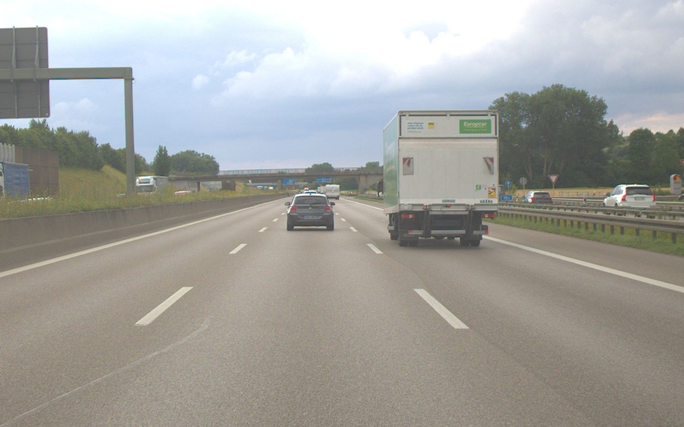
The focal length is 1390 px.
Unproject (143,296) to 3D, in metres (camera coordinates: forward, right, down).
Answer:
(19.21, -2.75, 1.15)

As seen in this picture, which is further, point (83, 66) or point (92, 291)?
point (83, 66)

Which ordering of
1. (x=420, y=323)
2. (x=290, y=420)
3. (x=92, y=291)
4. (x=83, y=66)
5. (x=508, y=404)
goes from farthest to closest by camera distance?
(x=83, y=66) → (x=92, y=291) → (x=420, y=323) → (x=508, y=404) → (x=290, y=420)

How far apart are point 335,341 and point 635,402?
4.32 metres

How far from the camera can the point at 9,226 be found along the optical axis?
2789 cm

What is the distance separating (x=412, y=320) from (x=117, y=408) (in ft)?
22.1

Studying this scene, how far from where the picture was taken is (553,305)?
18.0 metres

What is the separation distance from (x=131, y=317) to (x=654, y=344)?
19.9ft

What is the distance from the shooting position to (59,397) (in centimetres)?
1008

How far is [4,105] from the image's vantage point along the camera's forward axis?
65948 millimetres

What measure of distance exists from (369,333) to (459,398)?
15.0 feet

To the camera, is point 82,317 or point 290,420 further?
point 82,317

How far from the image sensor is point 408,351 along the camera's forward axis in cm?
1290

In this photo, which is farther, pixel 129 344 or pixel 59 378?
pixel 129 344

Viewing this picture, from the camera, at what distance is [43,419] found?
29.8 feet

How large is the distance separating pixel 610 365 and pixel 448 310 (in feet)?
17.8

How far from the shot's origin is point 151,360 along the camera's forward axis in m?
12.1

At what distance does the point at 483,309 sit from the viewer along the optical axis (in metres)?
17.4

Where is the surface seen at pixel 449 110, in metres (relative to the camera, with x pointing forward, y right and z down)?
(33.76, 2.62, -2.50)

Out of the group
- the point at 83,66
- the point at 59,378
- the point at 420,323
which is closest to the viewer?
the point at 59,378

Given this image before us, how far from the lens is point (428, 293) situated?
19.9m

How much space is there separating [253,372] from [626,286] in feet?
36.6

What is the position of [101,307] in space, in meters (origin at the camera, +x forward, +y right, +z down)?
(17.48, -3.03, 1.18)
